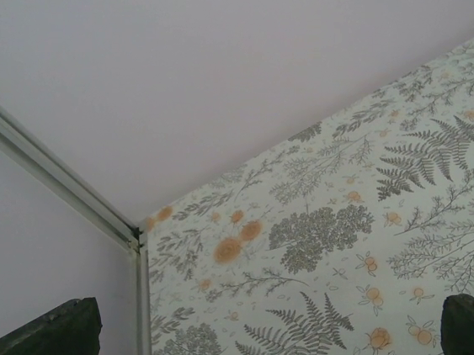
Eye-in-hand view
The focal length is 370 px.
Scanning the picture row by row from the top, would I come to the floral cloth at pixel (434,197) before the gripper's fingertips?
Yes.
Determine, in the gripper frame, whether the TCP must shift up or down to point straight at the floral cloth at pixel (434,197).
In gripper coordinates, the vertical direction toward the floral cloth at pixel (434,197) is down.
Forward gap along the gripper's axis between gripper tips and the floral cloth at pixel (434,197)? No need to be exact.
Projected onto the approach axis, the distance from the fingertips to the floral cloth at pixel (434,197) comes to 0.29 metres.
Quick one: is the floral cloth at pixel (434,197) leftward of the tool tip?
no
